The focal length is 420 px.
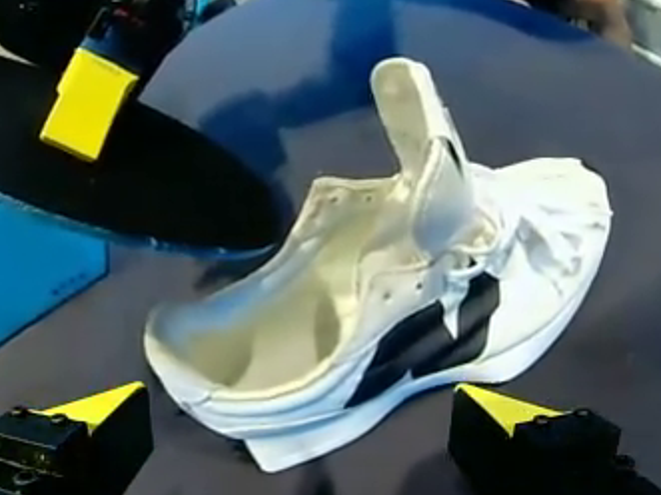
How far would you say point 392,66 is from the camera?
0.153 m

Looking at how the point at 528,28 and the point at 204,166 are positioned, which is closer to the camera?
the point at 204,166

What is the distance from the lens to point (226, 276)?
34.9 cm

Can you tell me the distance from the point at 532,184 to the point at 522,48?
0.302 metres

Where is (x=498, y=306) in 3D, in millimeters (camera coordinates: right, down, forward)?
(87, 31, 206)

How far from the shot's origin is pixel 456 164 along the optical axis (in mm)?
139

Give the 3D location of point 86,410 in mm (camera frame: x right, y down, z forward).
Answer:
(-54, 38, 79)

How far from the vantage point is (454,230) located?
0.163m

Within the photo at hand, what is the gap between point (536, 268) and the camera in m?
0.205

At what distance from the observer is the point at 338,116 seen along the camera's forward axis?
44.1cm

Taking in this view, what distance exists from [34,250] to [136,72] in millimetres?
311

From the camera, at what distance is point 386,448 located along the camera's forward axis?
0.229 meters

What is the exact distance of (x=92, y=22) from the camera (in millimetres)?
168

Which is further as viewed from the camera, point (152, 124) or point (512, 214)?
point (512, 214)

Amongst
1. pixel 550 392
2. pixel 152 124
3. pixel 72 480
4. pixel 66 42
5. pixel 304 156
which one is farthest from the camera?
pixel 304 156

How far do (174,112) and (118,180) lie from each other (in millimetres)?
525

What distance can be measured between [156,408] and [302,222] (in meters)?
0.196
